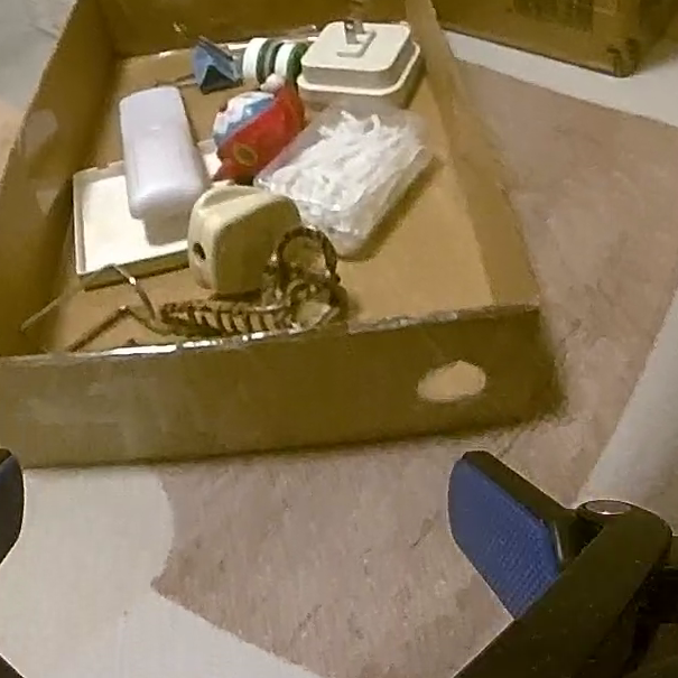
Which border of the image, right or left, is farther from the beige plug? Answer: Right.
Scanning the photo from top to bottom, do you reach the white square adapter after the beige plug? Answer: No.
After the wrist spins the camera half a turn around its viewing axis, where would the beige plug be relative to the white square adapter: left or right? Answer: Right.
To put the white oblong case seen at (158, 161) at the image centre by turning the camera, should the camera turn left or right? Answer: Left.
Taking x to grow rightward, would the offset dx = x_object - x_centre for the white oblong case seen at (158, 161) be positive or negative? Answer: Negative.
